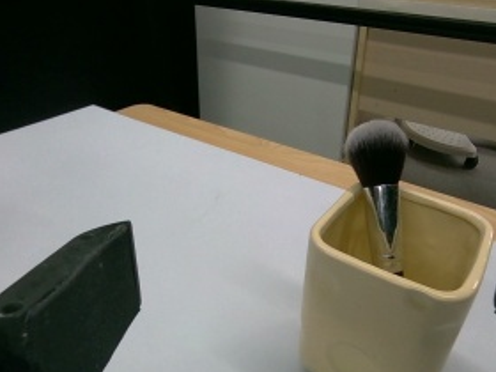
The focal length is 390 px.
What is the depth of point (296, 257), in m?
0.342
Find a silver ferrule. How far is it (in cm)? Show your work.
Pixel: (383, 195)
Opposite edges: (370, 229), (398, 228)
Apparent span = √((398 - 370)² + (229 - 228)²) = 28 px
Real span ≈ 1.6 cm
Distance = focal length × real span / apparent span = 390 × 1.6 / 28 = 22.3 cm
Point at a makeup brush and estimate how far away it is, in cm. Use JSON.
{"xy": [376, 146], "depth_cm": 21.1}
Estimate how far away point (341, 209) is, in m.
0.217
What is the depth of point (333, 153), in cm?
163.7
